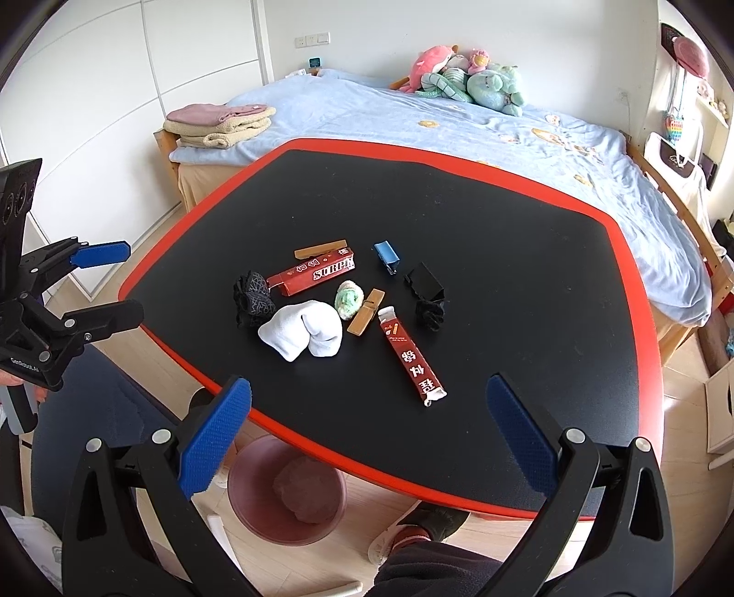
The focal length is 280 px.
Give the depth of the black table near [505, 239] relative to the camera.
32.4 cm
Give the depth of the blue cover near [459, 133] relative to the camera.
72.8 cm
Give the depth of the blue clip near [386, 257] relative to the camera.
28.1 cm
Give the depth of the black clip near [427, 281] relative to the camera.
26.8 cm
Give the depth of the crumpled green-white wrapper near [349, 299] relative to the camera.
25.3 cm
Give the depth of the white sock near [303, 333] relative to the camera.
21.6 cm
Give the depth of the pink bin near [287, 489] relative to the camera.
50.5 cm
